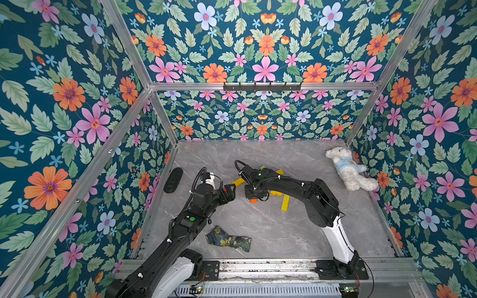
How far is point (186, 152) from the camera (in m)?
1.17
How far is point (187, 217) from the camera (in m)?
0.58
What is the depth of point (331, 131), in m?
1.22
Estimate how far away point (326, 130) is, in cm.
120.4
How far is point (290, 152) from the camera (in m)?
1.17
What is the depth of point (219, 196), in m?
0.72
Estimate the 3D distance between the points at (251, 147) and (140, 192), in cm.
67.1
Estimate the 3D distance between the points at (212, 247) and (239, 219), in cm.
17.4
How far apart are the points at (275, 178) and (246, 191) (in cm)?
25.0
